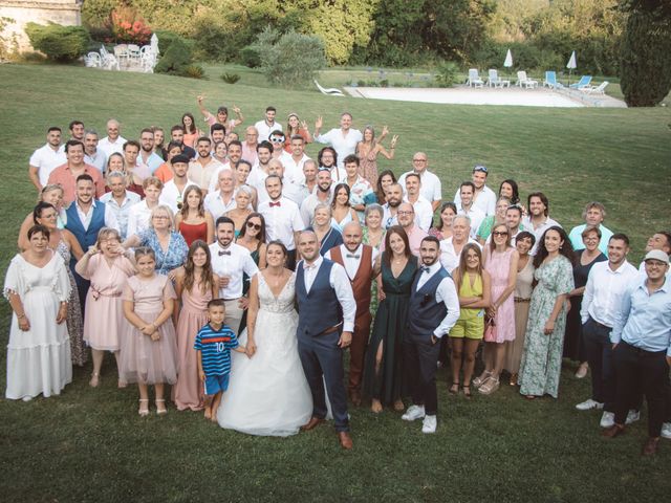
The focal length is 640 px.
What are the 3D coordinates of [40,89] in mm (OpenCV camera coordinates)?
(-9998, -5487, 21609)

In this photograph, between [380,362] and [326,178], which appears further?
[326,178]

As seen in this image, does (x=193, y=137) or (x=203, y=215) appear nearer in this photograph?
(x=203, y=215)

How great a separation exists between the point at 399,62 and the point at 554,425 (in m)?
48.7

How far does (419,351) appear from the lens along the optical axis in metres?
6.17

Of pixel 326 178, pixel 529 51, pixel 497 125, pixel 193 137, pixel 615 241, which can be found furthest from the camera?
pixel 529 51

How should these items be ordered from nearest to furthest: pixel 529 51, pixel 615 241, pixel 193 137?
pixel 615 241 < pixel 193 137 < pixel 529 51

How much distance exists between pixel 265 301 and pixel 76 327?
2.52 metres

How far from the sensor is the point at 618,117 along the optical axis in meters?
24.5

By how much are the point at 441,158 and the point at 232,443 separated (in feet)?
41.9

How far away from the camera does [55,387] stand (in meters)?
6.63

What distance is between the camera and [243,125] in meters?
19.4

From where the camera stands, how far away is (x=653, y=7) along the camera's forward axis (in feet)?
47.7

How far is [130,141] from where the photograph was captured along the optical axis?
935cm

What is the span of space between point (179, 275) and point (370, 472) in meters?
2.70

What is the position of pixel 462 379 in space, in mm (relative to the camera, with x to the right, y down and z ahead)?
(1478, 1490, 7402)

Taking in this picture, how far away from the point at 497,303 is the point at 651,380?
168 cm

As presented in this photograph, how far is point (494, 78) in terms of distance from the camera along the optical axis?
3959cm

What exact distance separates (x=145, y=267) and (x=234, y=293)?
938 millimetres

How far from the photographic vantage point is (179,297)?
6594 millimetres

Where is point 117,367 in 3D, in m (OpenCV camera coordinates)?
(-2.41, 1.28, 7.06)

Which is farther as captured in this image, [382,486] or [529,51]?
[529,51]

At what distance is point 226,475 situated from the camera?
5.46 metres
